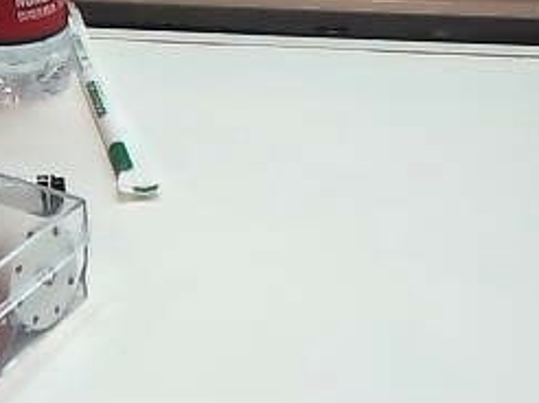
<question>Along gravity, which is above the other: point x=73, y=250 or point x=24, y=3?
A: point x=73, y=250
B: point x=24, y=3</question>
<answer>B: point x=24, y=3</answer>
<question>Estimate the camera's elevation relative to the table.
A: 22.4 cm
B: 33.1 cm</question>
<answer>A: 22.4 cm</answer>
